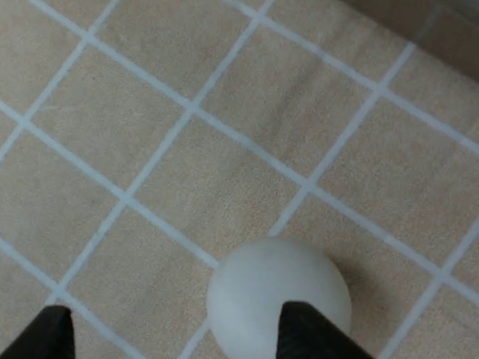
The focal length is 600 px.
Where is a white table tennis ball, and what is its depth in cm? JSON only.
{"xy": [273, 272], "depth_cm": 15.9}
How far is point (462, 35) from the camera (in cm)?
16.0
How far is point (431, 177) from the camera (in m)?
0.190
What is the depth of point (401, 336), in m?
0.183
